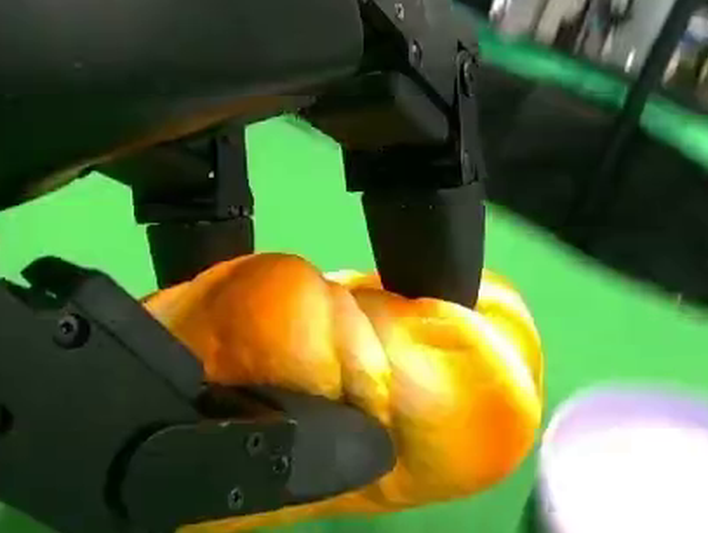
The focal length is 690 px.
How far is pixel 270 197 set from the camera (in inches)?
17.53

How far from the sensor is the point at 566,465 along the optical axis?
24.7 cm

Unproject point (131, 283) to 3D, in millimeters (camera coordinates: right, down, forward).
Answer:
(-92, 7, 287)

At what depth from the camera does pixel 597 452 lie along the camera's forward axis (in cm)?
26.4

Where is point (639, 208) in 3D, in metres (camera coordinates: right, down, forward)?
(0.367, -0.075, 0.870)

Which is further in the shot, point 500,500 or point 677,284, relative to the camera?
point 677,284

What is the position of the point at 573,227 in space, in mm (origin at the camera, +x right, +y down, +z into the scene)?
(296, -53, 916)

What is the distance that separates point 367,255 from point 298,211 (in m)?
0.061

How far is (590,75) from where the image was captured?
94.6 cm

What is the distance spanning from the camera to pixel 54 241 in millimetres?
301

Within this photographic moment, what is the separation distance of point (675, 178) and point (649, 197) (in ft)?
0.128

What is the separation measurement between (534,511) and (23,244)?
0.744 feet

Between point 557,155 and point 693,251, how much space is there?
210mm

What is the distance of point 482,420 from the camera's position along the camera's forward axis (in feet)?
0.433

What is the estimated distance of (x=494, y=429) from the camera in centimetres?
13.3

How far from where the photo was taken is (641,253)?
2.894 feet

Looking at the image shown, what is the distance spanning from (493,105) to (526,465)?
742 mm

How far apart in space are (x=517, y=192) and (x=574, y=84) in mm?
161

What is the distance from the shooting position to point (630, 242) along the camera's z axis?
0.885 m
